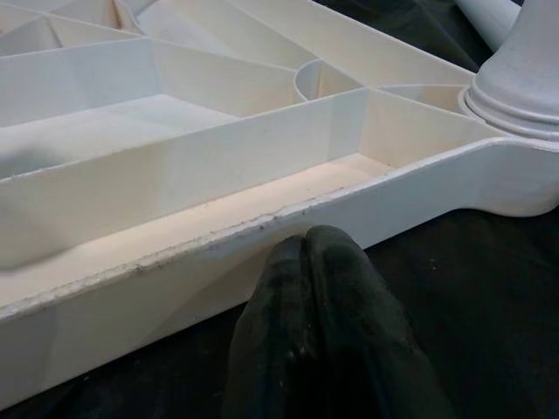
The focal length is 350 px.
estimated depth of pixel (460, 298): 4 inches.
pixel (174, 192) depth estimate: 5 inches.
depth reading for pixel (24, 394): 3 inches.
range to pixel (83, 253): 5 inches.
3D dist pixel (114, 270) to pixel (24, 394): 2 inches.
